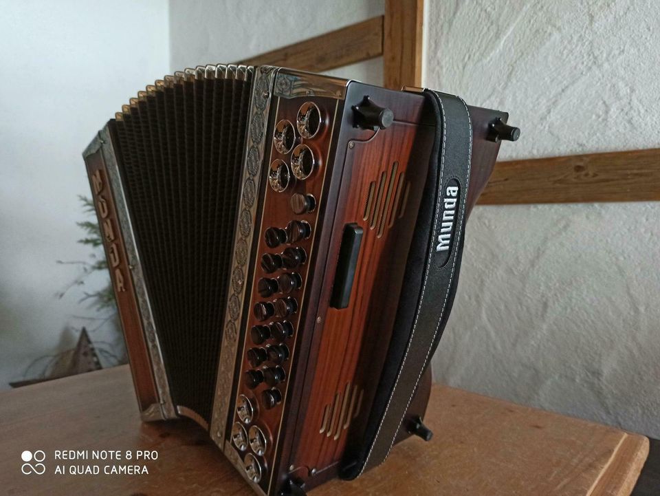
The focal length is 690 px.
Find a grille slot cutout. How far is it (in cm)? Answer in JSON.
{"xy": [386, 199], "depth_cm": 56.6}
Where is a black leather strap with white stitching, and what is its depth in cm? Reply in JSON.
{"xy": [424, 280], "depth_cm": 58.5}
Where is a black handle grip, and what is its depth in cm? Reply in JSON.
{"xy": [346, 265], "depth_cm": 55.5}
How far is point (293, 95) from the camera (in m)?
0.56
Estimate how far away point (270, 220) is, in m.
0.59
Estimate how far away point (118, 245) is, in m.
0.78
